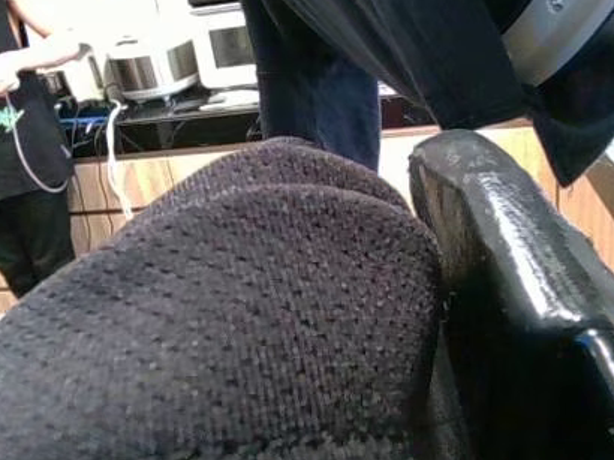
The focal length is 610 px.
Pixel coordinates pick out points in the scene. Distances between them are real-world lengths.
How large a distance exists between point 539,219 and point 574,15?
10.20 inches

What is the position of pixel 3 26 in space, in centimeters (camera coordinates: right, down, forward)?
(-66.9, -45.0, 133.4)

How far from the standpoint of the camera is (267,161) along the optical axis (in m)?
0.074

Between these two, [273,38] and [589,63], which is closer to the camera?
[589,63]

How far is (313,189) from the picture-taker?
0.066 metres

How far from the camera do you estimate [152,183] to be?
1.557 meters

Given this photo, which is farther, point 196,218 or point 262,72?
point 262,72

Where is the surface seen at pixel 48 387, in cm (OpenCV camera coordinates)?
(-2.7, 1.7, 6.7)

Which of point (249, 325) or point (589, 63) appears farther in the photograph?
point (589, 63)

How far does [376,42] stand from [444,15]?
0.114m

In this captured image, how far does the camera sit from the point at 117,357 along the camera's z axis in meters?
0.062

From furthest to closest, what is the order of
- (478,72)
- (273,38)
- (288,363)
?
(273,38) > (478,72) > (288,363)

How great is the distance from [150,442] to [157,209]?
0.081 ft

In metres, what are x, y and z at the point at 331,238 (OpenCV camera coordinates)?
(0.003, 0.001, 0.063)

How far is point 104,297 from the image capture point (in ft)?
0.206

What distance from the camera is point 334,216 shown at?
64mm

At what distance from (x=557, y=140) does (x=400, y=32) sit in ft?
0.333

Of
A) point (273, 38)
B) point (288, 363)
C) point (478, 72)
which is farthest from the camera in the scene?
point (273, 38)

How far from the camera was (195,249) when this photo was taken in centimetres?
6.2

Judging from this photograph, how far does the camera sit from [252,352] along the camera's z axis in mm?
58

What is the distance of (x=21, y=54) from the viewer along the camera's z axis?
1350 mm

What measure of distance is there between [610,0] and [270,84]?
328 mm

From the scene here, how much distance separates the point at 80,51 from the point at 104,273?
1540 millimetres
